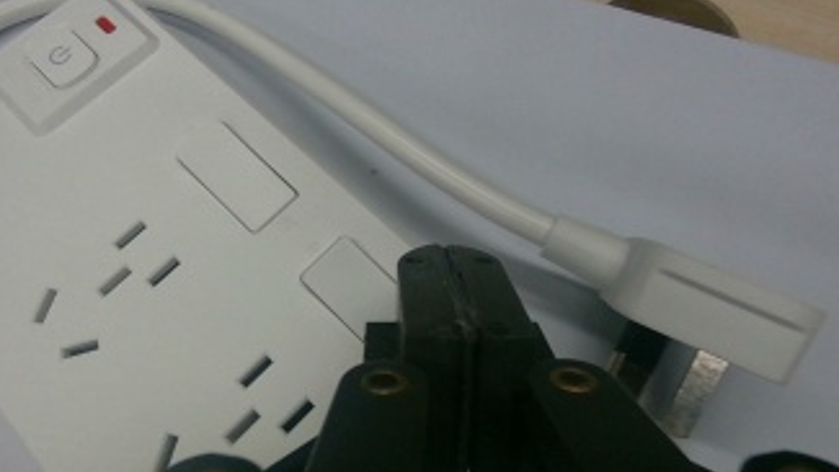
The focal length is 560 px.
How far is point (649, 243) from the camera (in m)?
0.109
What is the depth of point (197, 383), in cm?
11.3
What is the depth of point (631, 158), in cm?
15.3
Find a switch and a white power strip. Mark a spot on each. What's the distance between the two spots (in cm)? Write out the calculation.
Switch: at (63, 58), depth ≈ 14.1 cm
White power strip: at (145, 266), depth ≈ 12.3 cm
Gap in the image plane ≈ 6.0 cm
Depth gap = 14.1 - 12.3 = 1.8 cm
Total distance = √(gap in the image plane² + depth gap²) = √(6.0² + 1.8²) = 6.3 cm
